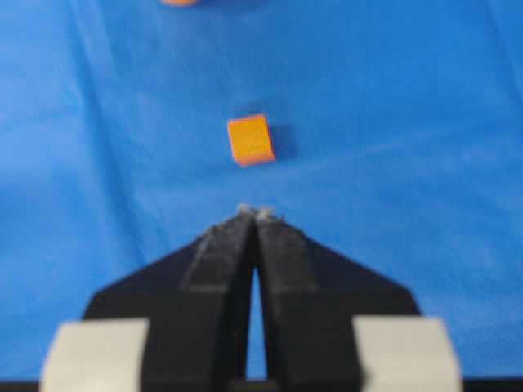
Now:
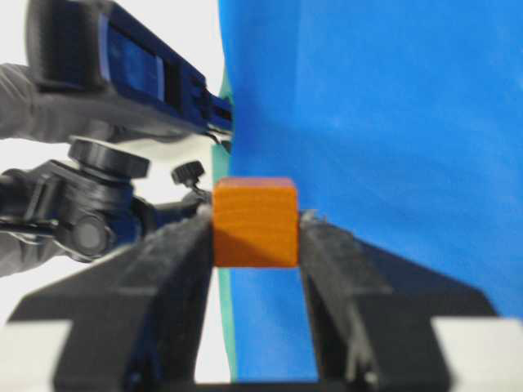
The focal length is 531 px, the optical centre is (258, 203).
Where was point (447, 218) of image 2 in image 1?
[33, 235]
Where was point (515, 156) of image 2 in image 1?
[77, 162]
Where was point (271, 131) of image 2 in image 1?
out of view
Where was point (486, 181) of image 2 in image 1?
[59, 192]
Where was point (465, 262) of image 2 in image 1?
[58, 274]
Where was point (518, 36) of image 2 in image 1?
[55, 54]
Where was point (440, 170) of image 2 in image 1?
[17, 191]
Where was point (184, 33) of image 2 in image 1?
out of view
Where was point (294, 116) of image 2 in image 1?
out of view
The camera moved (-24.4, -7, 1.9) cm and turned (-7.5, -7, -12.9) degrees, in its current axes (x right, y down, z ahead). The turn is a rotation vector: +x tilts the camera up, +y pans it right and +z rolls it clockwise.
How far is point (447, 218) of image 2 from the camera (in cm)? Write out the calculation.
Same point in image 1: (33, 235)
Lens distortion: small
With the camera's turn undone = (33, 235) rotated by (7.5, 7, 12.9) degrees = (111, 124)
Disparity in x = 111 − 447 = -336 px
Pixels from centre = 111 − 258 = -147 px
Depth = (focal length × move right − pixels from centre × move ahead) / disparity = (531 × (-24.4) − (-147) × 1.9) / (-336) = (-12956.4 − (-279.3)) / (-336) = -12677.1 / (-336) = 37.7 cm
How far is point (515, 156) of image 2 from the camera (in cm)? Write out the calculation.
Same point in image 1: (77, 162)
Lens distortion: small
With the camera's turn undone = (77, 162) rotated by (7.5, 7, 12.9) degrees = (164, 62)
Disparity in x = 164 − 515 = -351 px
Pixels from centre = 164 − 258 = -94 px
Depth = (focal length × move right − pixels from centre × move ahead) / disparity = (531 × (-24.4) − (-94) × 1.9) / (-351) = (-12956.4 − (-178.6)) / (-351) = -12777.8 / (-351) = 36.4 cm
